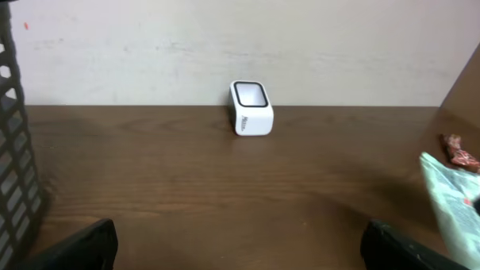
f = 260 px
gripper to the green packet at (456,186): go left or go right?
right
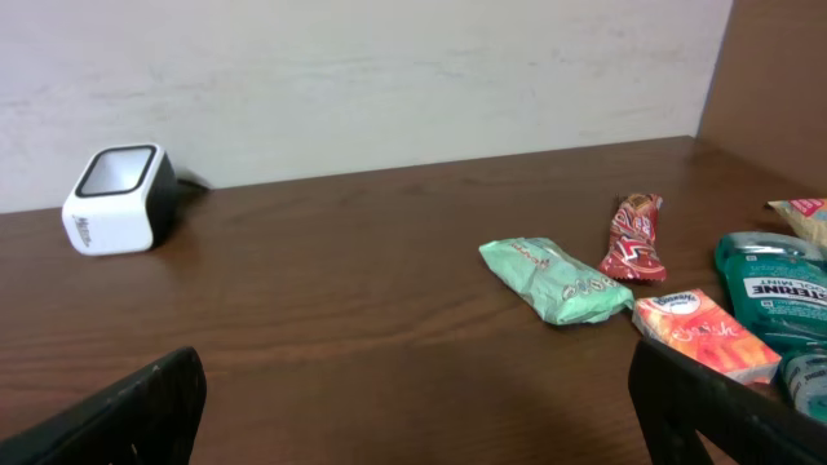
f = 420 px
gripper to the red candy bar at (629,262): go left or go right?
right
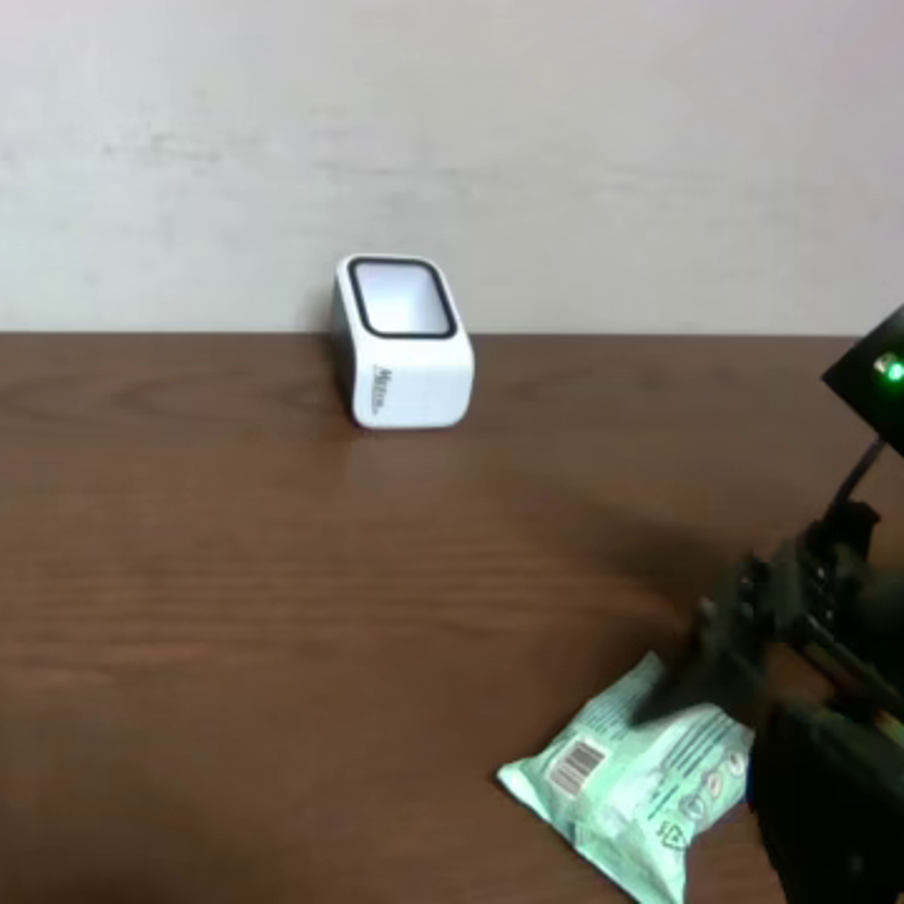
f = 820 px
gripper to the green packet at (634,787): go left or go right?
right
